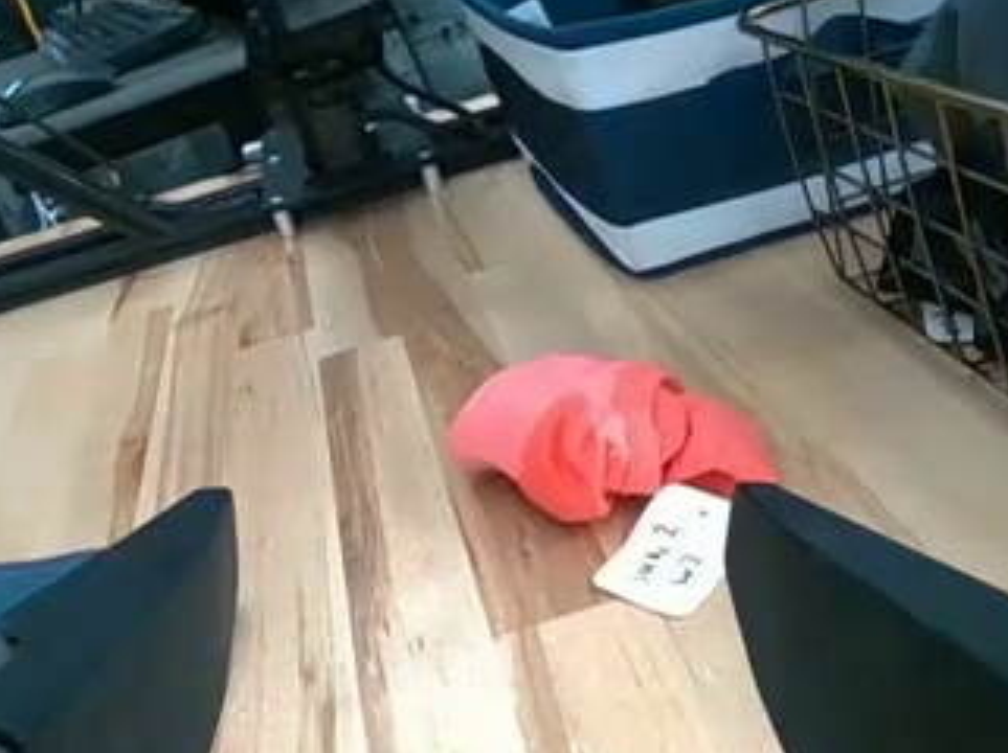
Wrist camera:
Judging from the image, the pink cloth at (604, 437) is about 0.094 metres long.
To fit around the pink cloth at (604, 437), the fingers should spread 0.051 metres.
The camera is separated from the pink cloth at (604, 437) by 0.339 metres.
